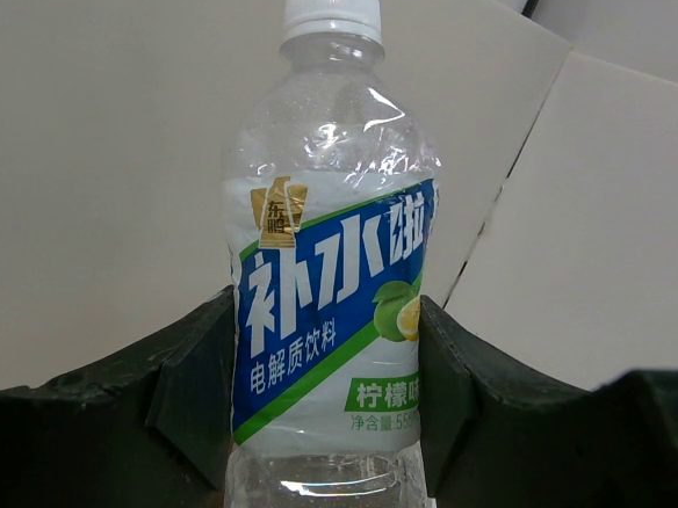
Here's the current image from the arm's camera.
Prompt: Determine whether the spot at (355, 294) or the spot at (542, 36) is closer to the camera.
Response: The spot at (355, 294)

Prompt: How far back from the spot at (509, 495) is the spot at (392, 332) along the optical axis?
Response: 5.1 centimeters

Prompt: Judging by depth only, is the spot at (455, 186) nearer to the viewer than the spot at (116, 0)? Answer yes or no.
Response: No

